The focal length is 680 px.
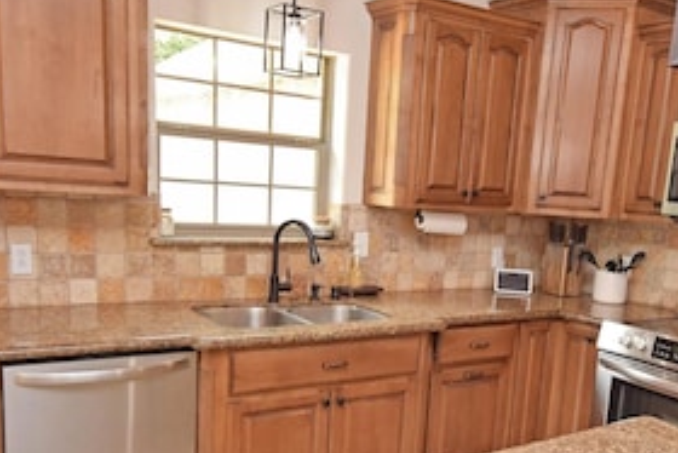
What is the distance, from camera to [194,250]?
2.82 metres

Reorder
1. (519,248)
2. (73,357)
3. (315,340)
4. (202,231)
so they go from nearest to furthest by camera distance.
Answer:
(73,357)
(315,340)
(202,231)
(519,248)

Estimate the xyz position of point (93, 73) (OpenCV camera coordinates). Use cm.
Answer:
(-78, -48, 227)

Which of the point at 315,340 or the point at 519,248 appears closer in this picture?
the point at 315,340

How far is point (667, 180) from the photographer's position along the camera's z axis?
2.88 m

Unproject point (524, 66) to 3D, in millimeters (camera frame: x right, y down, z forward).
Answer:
(870, -732, 3200)

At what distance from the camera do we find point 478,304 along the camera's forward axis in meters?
3.06

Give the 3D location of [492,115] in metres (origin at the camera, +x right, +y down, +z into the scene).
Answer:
(0.72, -0.50, 3.16)

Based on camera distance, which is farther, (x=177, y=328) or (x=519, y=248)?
(x=519, y=248)

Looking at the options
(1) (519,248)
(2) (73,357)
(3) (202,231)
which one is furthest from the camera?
(1) (519,248)

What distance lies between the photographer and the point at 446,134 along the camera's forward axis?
3066 mm

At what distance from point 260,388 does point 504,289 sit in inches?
61.8

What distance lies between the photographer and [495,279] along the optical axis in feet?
11.4

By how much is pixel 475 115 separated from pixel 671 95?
0.85 meters

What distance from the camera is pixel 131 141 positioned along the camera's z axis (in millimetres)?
2342

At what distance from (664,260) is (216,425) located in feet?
7.57

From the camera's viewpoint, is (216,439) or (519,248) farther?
(519,248)

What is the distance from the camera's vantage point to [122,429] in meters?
2.10

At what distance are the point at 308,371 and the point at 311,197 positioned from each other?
3.44ft

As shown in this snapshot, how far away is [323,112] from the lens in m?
3.22

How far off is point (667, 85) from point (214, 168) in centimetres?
200

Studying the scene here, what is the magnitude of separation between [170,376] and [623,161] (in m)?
2.16

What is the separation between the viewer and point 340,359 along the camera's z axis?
2.48 m
